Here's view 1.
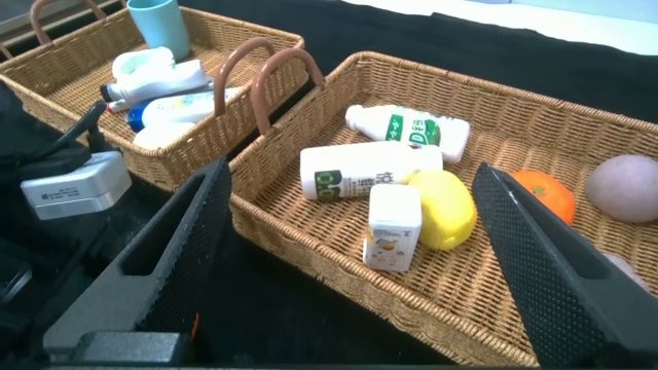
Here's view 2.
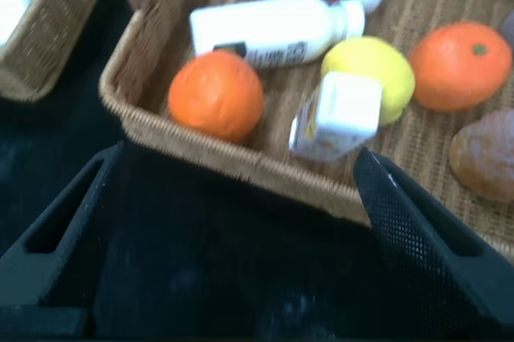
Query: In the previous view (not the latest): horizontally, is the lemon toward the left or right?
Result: right
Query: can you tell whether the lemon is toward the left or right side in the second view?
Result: right
